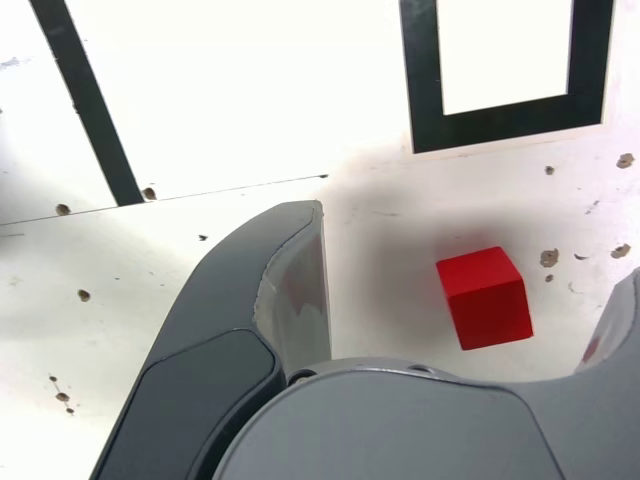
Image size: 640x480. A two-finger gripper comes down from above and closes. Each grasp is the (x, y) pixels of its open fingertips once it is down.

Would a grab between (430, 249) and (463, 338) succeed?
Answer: Yes

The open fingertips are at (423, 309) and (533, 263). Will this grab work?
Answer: Yes

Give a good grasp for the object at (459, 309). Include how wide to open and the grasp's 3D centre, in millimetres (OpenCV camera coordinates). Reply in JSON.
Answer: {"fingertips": [[426, 301], [530, 275]], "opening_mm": 63, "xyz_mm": [98, 30, 239]}

